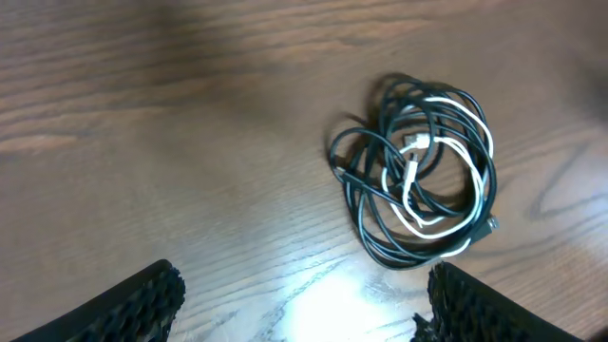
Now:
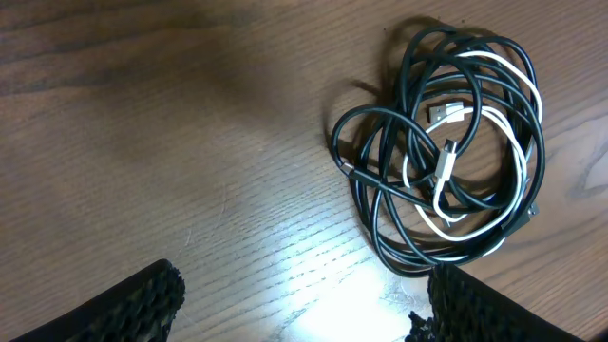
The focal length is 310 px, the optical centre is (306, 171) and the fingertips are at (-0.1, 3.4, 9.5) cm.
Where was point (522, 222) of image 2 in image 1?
[484, 232]
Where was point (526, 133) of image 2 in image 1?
[482, 161]
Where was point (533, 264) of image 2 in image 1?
[499, 273]
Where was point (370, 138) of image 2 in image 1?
[358, 154]
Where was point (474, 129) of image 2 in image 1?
[430, 148]
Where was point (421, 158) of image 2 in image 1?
[395, 169]
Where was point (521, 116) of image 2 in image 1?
[476, 147]
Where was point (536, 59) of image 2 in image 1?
[487, 107]
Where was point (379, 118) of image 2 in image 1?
[365, 141]
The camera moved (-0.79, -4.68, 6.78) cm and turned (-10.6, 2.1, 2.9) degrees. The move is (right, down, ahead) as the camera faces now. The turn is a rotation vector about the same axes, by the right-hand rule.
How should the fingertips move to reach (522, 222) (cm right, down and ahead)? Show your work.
In image 1: (484, 232)
Lens distortion: small
Corrected for the turn = (484, 232) rotated by (10.6, -2.1, -2.9) degrees = (468, 165)
Shift in y = 165 - 222 = -57 px
Pixels from centre = 165 - 171 = -6 px
Depth = (focal length · move down - pixels from centre · move ahead) / shift = (310 · (-4.68) - (-6) · 6.78) / (-57) = (-1450.8 - (-40.68)) / (-57) = -1410.12 / (-57) = 24.7 cm
Right of the camera ≈ 17.4 cm
Down from the camera ≈ 4.1 cm
From the fingertips = (right, down, depth) - fingertips = (17.4, 4.1, 24.7) - (-0.1, 3.4, 9.5) = (17.5, 0.7, 15.2) cm
Between the fingers? no
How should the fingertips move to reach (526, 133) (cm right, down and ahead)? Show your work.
In image 1: (482, 161)
Lens distortion: small
Corrected for the turn = (482, 161) rotated by (10.6, -2.1, -2.9) degrees = (469, 95)
Shift in x = 469 - 526 = -57 px
Pixels from centre = 469 - 306 = 163 px
Depth = (focal length · move right - pixels from centre · move ahead) / shift = (310 · (-0.79) - 163 · 6.78) / (-57) = (-244.9 - 1105.14) / (-57) = -1350.04 / (-57) = 23.7 cm
Right of the camera ≈ 17.1 cm
Down from the camera ≈ -3.0 cm
From the fingertips = (right, down, depth) - fingertips = (17.1, -3.0, 23.7) - (-0.1, 3.4, 9.5) = (17.2, -6.4, 14.2) cm
Between the fingers? no
